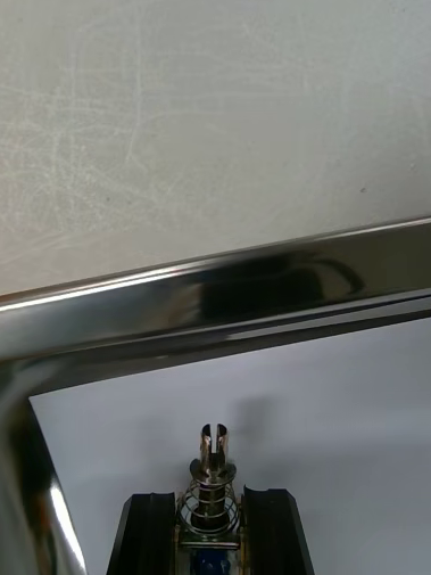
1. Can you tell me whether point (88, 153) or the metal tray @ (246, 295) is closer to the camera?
metal tray @ (246, 295)
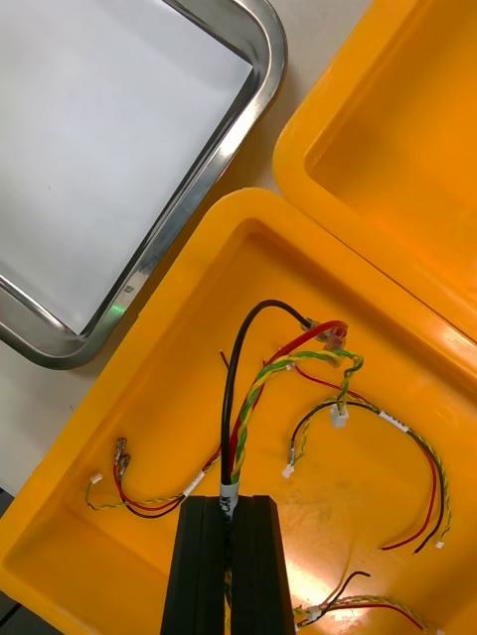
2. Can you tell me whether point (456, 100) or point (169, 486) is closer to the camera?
point (456, 100)
